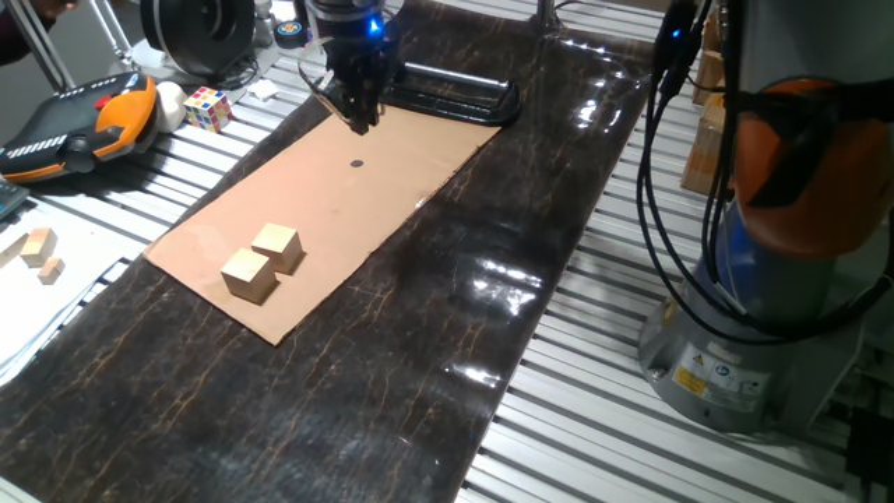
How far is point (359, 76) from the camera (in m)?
0.762
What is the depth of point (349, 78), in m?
0.763
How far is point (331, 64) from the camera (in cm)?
74.4
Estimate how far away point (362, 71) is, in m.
0.763
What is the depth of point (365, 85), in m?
0.823
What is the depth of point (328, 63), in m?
0.745
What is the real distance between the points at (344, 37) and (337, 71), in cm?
4.8
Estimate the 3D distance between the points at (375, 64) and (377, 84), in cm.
3.2
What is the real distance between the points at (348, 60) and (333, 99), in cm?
4.8
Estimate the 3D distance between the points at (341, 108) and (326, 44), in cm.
7.9
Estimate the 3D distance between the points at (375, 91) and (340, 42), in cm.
10.7
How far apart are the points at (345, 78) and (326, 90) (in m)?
0.031
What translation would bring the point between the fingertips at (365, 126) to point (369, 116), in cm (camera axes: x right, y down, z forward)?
0.5, -1.3, 0.2
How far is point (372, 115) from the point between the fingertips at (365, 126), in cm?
1.7
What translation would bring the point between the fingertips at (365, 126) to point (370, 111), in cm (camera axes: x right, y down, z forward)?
0.8, -1.9, -0.8
